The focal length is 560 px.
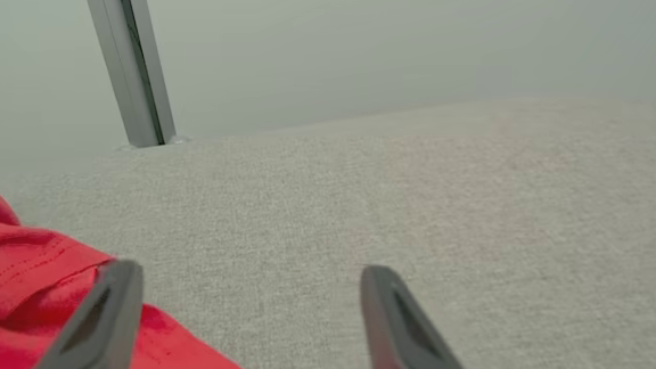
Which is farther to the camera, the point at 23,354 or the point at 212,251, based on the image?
the point at 212,251

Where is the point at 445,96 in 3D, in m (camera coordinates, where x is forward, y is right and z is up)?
(0.717, 0.141, 0.106)

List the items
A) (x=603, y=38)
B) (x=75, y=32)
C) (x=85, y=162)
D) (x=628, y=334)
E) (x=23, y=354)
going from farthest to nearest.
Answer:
(x=603, y=38) → (x=75, y=32) → (x=85, y=162) → (x=628, y=334) → (x=23, y=354)

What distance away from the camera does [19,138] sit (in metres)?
0.663

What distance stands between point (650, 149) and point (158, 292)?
0.958 ft

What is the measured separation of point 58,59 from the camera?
0.631 meters

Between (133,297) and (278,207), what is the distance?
0.699 feet

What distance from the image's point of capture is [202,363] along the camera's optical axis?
7.18 inches

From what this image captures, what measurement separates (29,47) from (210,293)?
51.8 cm

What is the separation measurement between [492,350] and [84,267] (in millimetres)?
168

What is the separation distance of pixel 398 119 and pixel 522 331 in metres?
0.234

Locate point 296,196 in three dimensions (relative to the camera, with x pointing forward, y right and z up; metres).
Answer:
(0.317, -0.018, -0.007)

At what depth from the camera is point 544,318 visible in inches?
8.85

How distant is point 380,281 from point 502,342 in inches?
5.29

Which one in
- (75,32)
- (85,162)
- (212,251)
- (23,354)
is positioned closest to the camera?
(23,354)

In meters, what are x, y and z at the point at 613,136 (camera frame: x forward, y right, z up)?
(0.367, 0.174, 0.028)

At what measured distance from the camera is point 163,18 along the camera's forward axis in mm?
632

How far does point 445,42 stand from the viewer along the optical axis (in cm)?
68.7

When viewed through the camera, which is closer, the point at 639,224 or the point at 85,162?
the point at 639,224

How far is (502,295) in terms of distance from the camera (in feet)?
0.778

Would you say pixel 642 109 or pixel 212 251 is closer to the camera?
pixel 212 251

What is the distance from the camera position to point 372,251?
0.875 ft

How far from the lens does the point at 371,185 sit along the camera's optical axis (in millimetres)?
324
